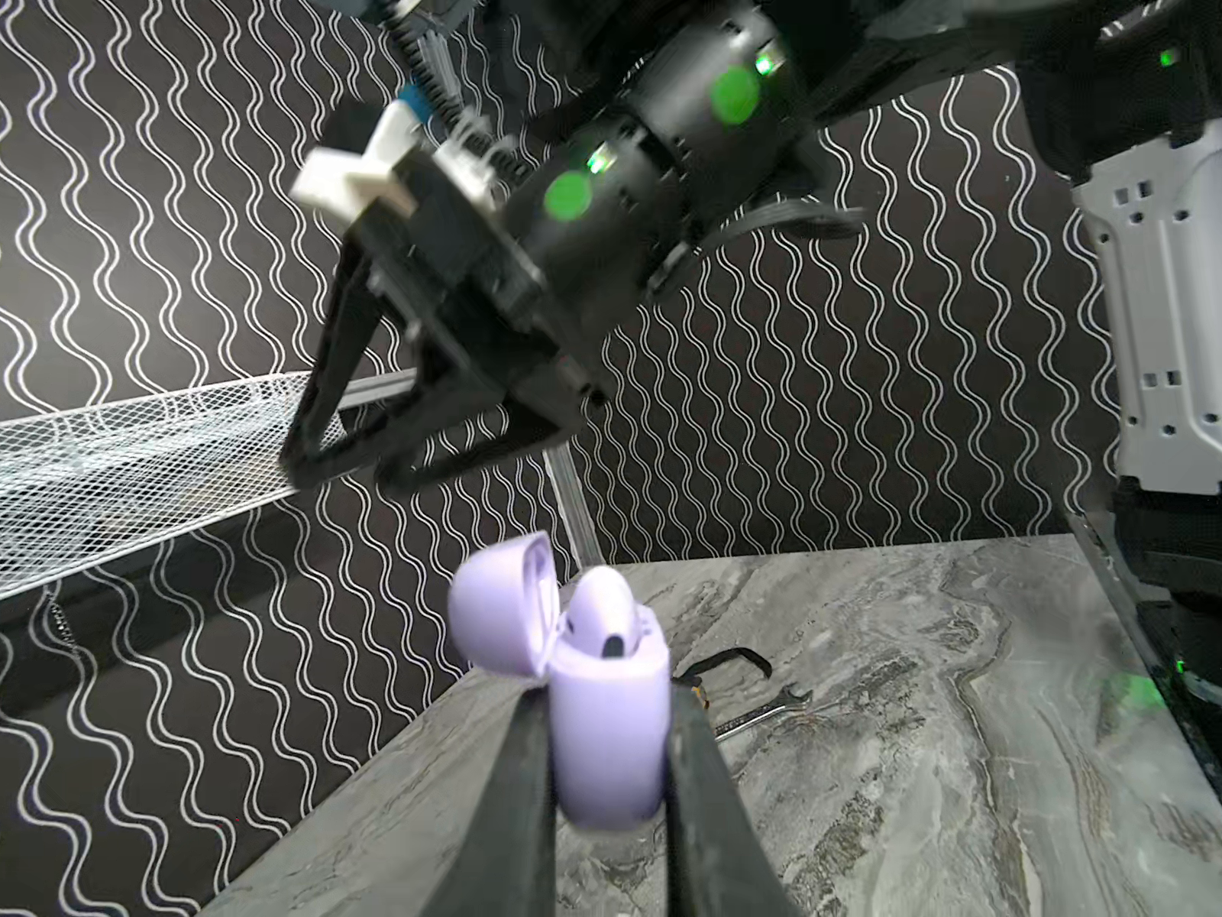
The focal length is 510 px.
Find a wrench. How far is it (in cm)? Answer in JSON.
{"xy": [790, 701], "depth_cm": 46.6}
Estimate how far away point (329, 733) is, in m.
0.602
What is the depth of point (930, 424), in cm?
66.2
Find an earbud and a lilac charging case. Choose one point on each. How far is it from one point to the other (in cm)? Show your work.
Earbud: at (602, 619), depth ~ 8.5 cm
Lilac charging case: at (515, 632), depth ~ 8.2 cm
Gap across the image ~ 1.4 cm
Depth gap = 8.5 - 8.2 = 0.3 cm
Distance = sqrt(gap across the image**2 + depth gap**2) = sqrt(1.4**2 + 0.3**2) = 1.4 cm
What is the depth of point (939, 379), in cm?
64.4
